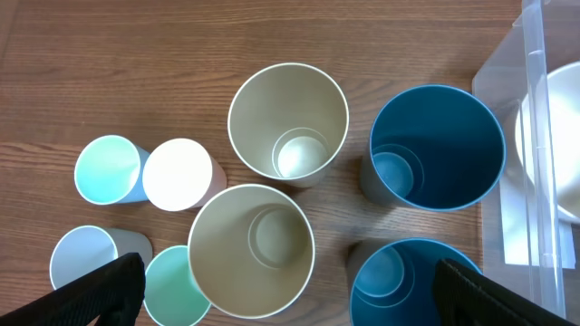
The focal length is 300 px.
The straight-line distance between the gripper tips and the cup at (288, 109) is 0.230 metres.
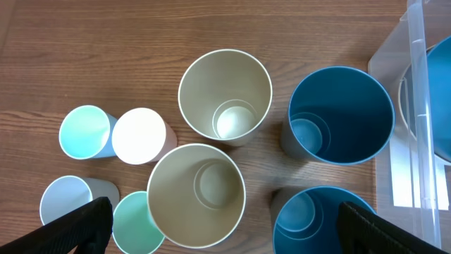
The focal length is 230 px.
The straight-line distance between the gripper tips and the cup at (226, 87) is 0.236 metres.
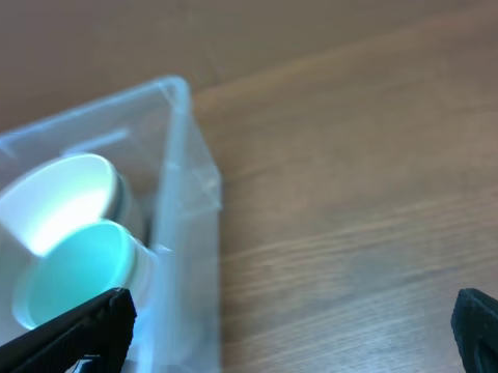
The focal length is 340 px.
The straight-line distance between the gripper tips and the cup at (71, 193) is 0.414 metres.
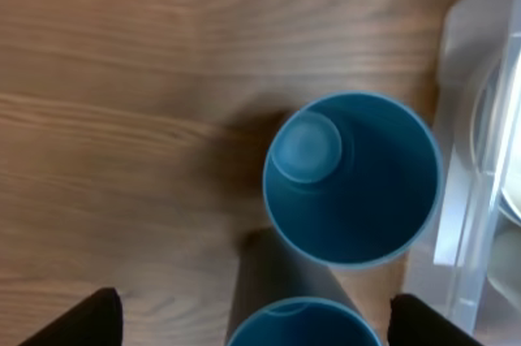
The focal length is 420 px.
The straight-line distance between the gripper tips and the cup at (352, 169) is 0.261 metres.
